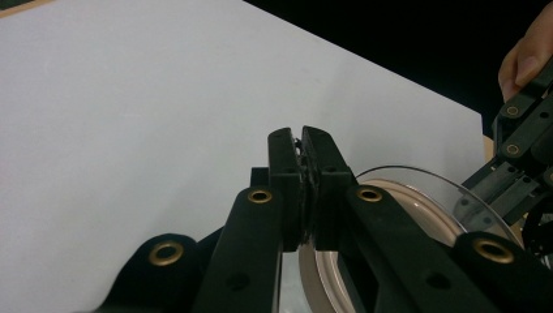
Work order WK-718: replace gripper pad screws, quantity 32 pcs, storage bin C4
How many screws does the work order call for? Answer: The work order calls for 32 pcs of gripper pad screws.
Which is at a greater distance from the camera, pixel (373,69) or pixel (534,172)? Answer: pixel (373,69)
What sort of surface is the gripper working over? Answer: A flat white tabletop
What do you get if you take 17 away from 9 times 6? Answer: Thirty-seven
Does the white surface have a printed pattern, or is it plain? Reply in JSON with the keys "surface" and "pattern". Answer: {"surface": "white", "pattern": "plain"}
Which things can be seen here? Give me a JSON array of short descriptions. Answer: ["black gripper jaws", "clear round object with beige rings", "white surface", "part of a person's hand", "black mechanical arm at the right"]
